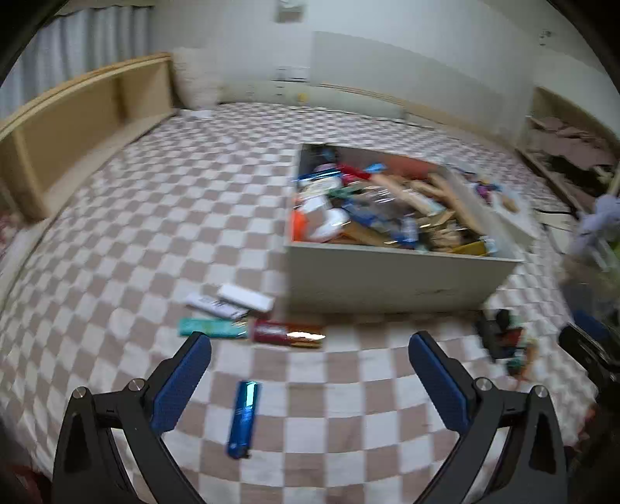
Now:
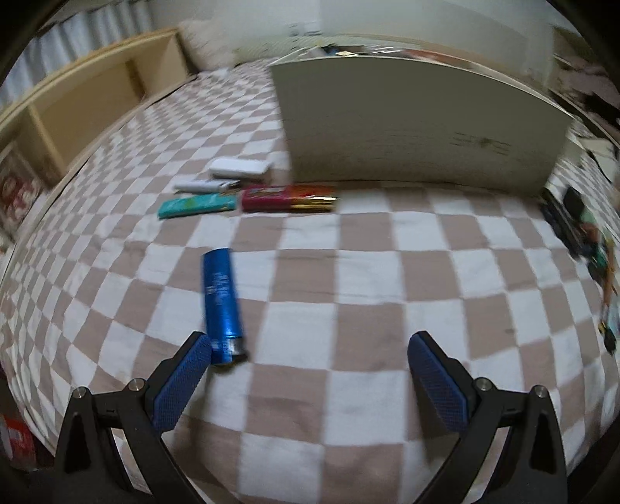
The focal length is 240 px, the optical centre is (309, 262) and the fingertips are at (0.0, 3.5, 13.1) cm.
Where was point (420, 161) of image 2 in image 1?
[387, 303]
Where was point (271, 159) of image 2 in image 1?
[268, 281]
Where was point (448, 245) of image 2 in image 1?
[395, 373]
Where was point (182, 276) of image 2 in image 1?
[220, 397]
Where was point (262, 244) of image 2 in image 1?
[274, 376]
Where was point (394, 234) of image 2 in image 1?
[361, 368]
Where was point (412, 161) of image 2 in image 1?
[382, 304]
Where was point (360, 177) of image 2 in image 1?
[339, 311]
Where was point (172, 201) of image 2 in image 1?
[191, 321]
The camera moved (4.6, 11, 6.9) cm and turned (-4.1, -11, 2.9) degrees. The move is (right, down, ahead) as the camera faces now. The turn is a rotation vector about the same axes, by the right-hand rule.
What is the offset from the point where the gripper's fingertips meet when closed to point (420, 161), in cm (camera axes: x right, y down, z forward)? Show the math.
In image 1: (387, 303)
Lens distortion: too large to triangulate
Depth by eye ≈ 17.5 cm
Right of the camera ≈ 9.5 cm
Down from the camera ≈ -8.6 cm
Offset = (right, down, depth) - fingertips = (9.5, -8.6, 17.5) - (0.0, 3.5, 13.1) = (9.5, -12.1, 4.4) cm
Between the fingers? no
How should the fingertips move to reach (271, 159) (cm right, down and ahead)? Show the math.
In image 1: (268, 281)
Lens distortion: too large to triangulate
Depth by eye ≈ 22.4 cm
Right of the camera ≈ -3.8 cm
Down from the camera ≈ -10.5 cm
Offset = (right, down, depth) - fingertips = (-3.8, -10.5, 22.4) - (0.0, 3.5, 13.1) = (-3.8, -14.0, 9.3) cm
Between the fingers? no
